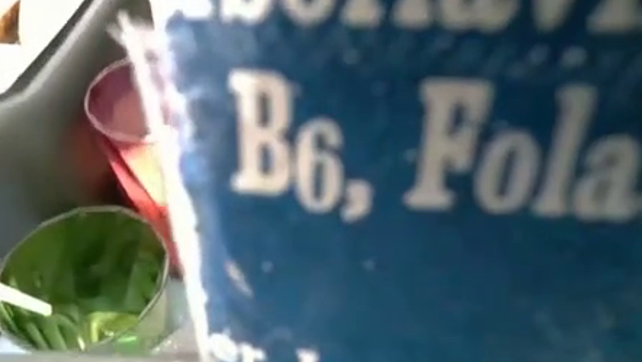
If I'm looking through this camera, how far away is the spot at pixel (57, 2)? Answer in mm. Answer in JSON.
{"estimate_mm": 288}

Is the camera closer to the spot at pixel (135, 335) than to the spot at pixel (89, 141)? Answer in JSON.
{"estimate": true}

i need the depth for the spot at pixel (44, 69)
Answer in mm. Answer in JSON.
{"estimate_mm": 240}

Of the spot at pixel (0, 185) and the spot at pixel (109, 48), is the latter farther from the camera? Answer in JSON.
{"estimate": true}

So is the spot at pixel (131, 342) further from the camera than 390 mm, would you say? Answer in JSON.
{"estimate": false}

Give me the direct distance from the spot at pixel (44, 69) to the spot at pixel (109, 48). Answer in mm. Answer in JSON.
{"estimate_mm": 50}

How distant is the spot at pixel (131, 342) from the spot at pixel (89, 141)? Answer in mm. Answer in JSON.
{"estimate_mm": 116}

